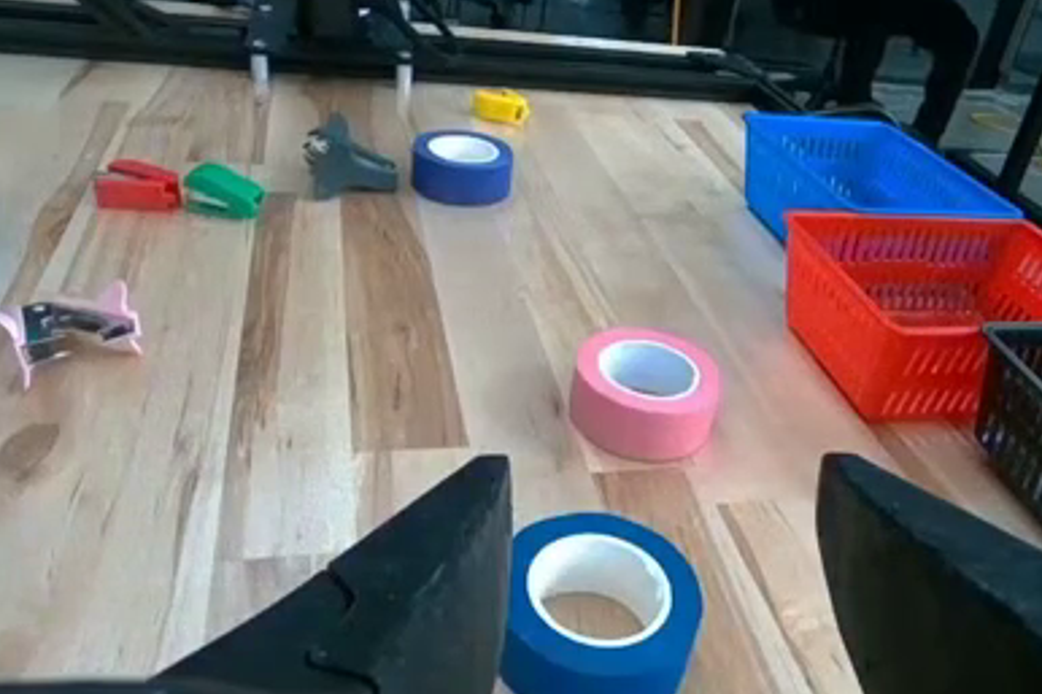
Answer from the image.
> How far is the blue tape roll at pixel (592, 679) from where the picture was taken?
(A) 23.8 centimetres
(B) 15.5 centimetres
(A)
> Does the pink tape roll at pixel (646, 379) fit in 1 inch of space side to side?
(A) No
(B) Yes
(A)
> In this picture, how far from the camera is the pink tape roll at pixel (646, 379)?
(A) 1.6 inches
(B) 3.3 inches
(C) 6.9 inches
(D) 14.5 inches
(D)
